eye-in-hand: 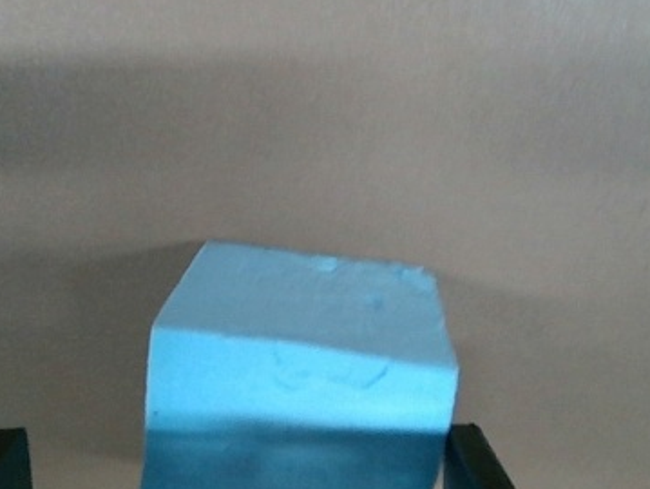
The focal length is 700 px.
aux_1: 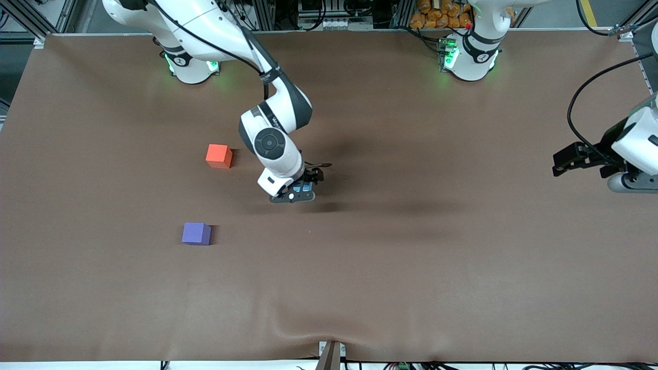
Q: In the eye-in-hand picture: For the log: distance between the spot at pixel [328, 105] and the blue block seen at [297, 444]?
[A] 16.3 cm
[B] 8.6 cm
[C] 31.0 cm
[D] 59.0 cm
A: B
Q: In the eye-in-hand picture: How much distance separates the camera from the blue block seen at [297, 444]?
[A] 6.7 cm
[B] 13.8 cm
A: B
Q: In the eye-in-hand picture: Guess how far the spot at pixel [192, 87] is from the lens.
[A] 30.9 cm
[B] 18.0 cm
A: B
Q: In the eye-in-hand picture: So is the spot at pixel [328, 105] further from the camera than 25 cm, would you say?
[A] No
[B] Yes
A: A
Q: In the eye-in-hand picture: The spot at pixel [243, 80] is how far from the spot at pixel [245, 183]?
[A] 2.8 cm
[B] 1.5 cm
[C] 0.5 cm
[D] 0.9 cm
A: A
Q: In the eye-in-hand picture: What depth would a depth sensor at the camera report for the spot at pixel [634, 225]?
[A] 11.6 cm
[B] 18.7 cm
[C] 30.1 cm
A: B
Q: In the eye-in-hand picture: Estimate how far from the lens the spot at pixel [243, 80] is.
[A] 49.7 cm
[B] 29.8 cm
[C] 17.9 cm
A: C
